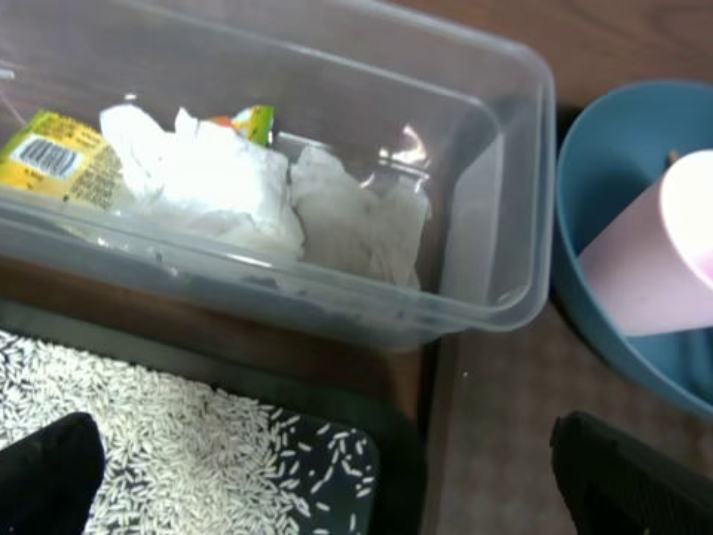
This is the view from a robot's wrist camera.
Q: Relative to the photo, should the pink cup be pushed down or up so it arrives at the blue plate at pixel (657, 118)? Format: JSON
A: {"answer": "up"}
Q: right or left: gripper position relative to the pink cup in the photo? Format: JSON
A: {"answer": "left"}
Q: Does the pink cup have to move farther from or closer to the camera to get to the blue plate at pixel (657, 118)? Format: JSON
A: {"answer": "farther"}
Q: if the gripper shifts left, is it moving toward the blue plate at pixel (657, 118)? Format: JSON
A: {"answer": false}
